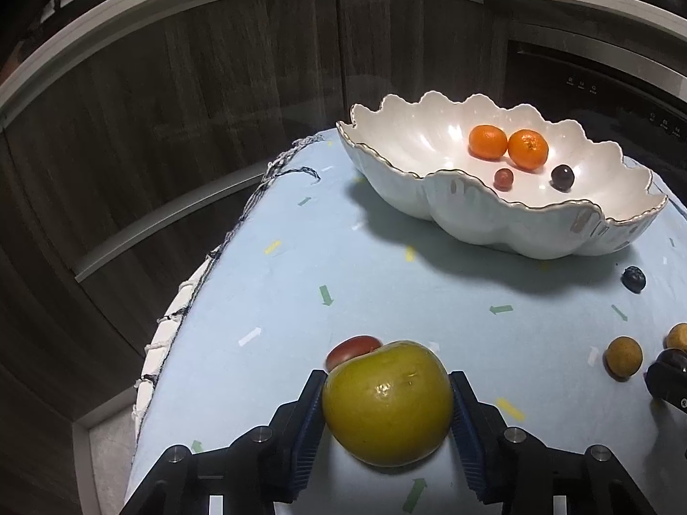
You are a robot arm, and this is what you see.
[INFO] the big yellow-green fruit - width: 44 millimetres.
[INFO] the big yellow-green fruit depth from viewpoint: 87 millimetres.
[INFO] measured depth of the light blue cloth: 182 millimetres.
